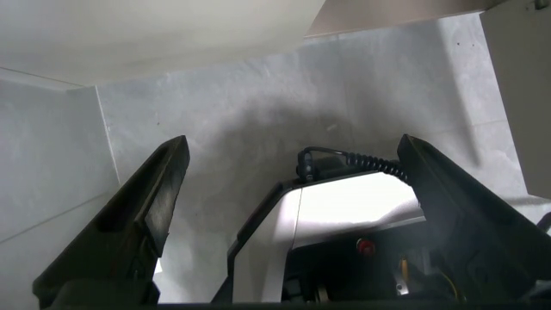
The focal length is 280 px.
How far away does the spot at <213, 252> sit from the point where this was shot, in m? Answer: 0.679 metres
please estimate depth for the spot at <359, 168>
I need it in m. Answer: 0.444 metres
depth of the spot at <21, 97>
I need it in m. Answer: 0.407 metres
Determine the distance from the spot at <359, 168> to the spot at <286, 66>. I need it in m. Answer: 0.317 metres
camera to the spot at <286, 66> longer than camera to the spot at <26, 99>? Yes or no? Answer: yes
